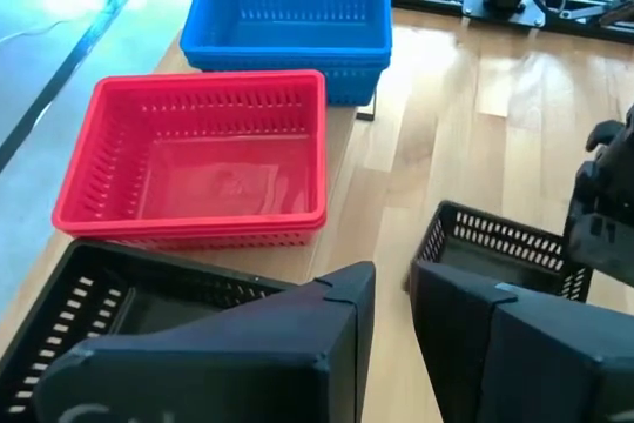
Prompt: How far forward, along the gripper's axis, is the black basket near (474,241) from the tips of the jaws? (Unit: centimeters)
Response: 31.8 cm

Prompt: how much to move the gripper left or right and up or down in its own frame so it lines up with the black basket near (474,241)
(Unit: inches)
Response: right 5.1 in; down 5.0 in

